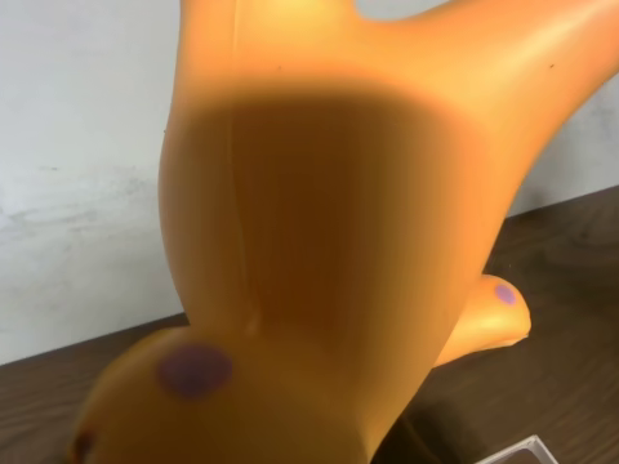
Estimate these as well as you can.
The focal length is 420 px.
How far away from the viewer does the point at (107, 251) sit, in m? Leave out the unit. 0.325
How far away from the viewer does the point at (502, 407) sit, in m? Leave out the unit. 0.383
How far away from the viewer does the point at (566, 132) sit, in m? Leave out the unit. 0.506
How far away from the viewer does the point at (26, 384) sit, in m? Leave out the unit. 0.350
